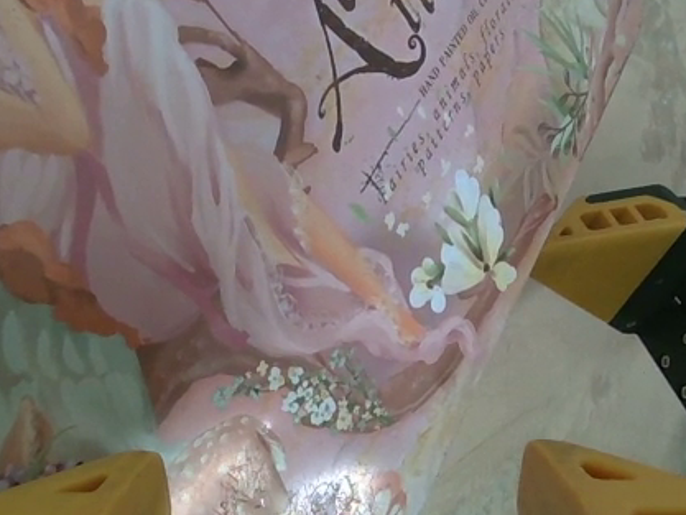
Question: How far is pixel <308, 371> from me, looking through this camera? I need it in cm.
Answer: 12.1 cm.

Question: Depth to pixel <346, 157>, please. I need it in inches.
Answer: 5.0 in.

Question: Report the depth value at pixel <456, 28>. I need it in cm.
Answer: 14.9 cm.

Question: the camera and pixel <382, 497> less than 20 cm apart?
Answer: Yes.

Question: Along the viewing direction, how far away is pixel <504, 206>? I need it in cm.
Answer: 16.1 cm.

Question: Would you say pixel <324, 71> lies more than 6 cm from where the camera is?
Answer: Yes.

